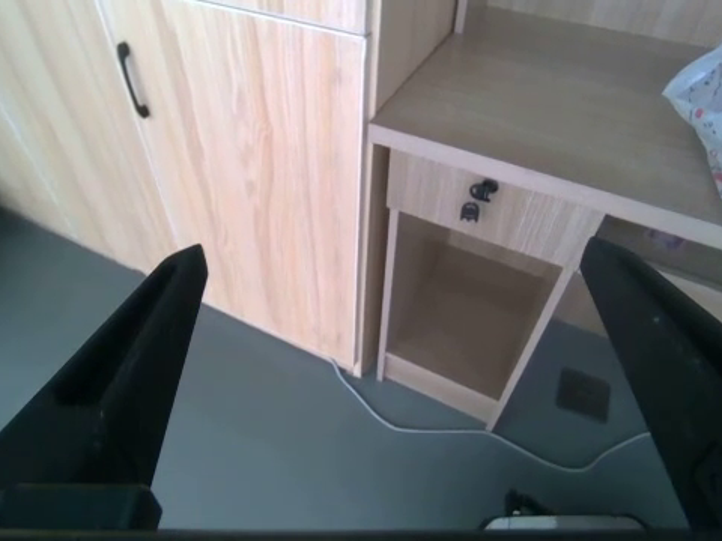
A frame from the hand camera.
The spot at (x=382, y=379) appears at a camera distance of 1142mm.
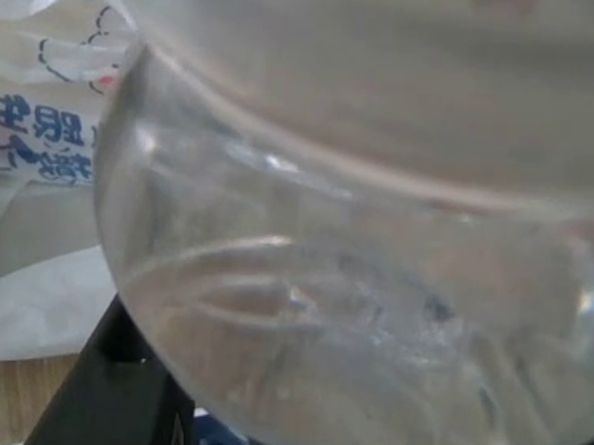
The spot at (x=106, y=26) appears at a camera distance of 311mm.
